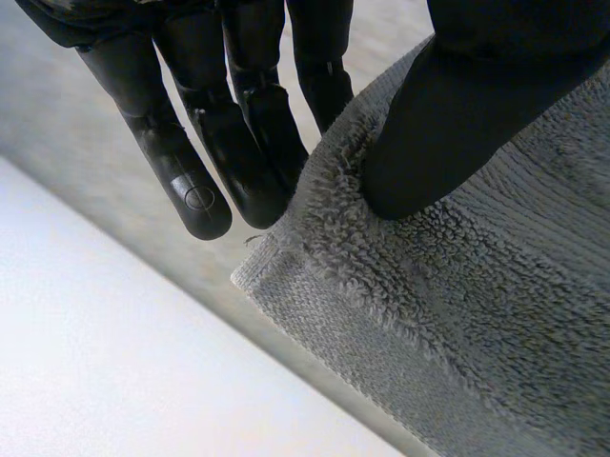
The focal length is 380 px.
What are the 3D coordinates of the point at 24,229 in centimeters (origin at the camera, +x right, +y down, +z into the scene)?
(-65.6, -0.4, 86.3)

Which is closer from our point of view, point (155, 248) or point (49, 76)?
point (155, 248)

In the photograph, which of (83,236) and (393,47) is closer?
(393,47)

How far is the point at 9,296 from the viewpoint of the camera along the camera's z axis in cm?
75.1

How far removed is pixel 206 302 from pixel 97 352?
21.8cm

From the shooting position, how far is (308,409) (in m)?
0.654

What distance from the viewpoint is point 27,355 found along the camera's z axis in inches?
26.98

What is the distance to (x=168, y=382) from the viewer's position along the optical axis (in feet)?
2.220

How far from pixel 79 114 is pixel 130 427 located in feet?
2.392

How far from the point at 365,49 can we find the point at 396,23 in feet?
0.231

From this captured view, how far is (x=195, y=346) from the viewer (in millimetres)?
726

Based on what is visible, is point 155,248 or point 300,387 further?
point 155,248

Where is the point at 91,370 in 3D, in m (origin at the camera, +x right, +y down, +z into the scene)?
(-0.395, 0.256, 0.681)

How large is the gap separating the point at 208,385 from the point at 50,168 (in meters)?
0.701

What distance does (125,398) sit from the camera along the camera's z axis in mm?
655

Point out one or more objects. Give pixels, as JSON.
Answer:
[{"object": "towel", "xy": [457, 314]}]

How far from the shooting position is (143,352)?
710 millimetres

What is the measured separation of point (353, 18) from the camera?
2.295 ft
